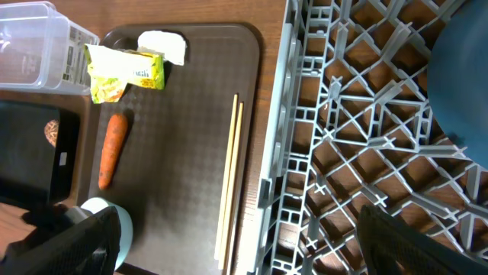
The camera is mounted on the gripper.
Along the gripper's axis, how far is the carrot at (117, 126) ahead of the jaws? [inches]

The carrot at (117, 126): 11.7 in.

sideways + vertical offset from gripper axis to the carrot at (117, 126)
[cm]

Move the gripper 20.4 cm left and 8.0 cm down.

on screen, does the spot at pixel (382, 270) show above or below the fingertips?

The spot at pixel (382, 270) appears below the fingertips in the photo.

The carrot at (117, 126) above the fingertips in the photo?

Yes.

